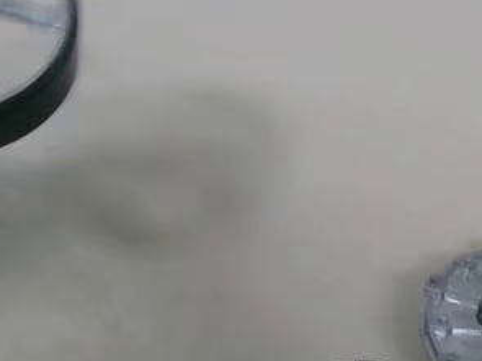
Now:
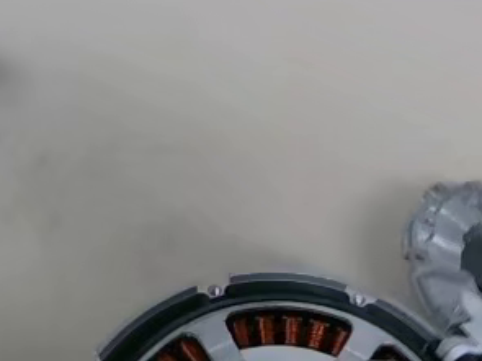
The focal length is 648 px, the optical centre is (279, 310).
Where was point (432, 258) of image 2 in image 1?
[461, 357]
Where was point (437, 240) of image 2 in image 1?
[456, 332]
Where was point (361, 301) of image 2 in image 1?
out of view
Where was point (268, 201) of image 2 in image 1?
[278, 348]
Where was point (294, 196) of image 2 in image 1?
[300, 333]
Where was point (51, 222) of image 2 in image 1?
out of view
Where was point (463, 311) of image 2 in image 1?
out of view
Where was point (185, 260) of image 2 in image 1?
out of view
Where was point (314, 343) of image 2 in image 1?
out of view
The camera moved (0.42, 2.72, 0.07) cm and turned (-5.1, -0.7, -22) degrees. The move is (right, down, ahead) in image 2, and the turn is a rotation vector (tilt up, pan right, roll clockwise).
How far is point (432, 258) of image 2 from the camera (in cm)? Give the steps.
Same point in image 1: (461, 357)
Lens distortion: small
Corrected for the turn = (461, 357) rotated by (5.1, 0.7, 22) degrees = (448, 367)
Shift in y = 367 − 258 = 109 px
Pixels from centre = 367 − 310 = 57 px
Depth = (focal length × move down − pixels from centre × move ahead) ÷ shift = (648 × 2.72 − 57 × 0.07) ÷ 109 = (1762.56 − 3.99) ÷ 109 = 1758.57 ÷ 109 = 16.1 cm
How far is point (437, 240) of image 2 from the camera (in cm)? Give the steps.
Same point in image 1: (456, 332)
Lens distortion: small
Corrected for the turn = (456, 332) rotated by (5.1, 0.7, 22) degrees = (453, 342)
Shift in y = 342 − 240 = 102 px
Pixels from centre = 342 − 310 = 32 px
Depth = (focal length × move down − pixels from centre × move ahead) ÷ shift = (648 × 2.72 − 32 × 0.07) ÷ 102 = (1762.56 − 2.24) ÷ 102 = 1760.32 ÷ 102 = 17.3 cm
